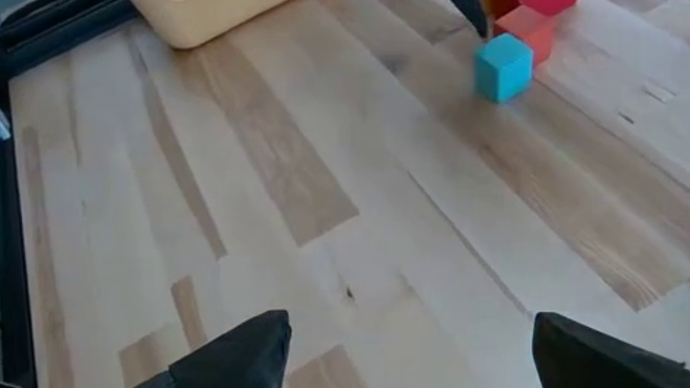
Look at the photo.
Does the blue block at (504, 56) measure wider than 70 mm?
No

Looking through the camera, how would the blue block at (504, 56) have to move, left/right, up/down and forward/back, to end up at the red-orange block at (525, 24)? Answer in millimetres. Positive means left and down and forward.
(-21, -33, 21)

